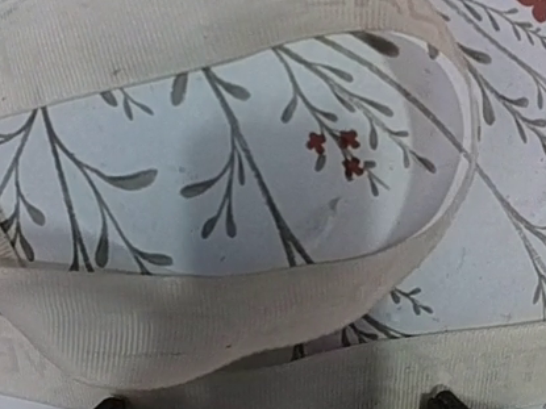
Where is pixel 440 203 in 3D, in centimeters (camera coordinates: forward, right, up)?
(8.6, 3.4, 0.0)

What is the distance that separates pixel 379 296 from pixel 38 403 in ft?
0.295

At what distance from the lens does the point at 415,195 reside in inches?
3.39

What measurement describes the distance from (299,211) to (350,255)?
0.54 inches

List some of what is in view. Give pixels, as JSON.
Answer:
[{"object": "strand", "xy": [275, 407]}]

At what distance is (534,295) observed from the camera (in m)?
0.089

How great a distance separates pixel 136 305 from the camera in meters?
0.089

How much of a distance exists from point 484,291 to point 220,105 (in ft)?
0.224

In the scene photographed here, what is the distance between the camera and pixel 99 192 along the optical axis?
88 millimetres

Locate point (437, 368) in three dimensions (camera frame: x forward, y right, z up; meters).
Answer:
(0.093, 0.037, -0.037)

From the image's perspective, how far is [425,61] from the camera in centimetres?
8.1

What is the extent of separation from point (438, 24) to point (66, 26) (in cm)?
7.6

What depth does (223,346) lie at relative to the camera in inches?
3.53

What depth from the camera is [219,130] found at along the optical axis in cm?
8.5

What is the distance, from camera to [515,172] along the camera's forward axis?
0.278 feet
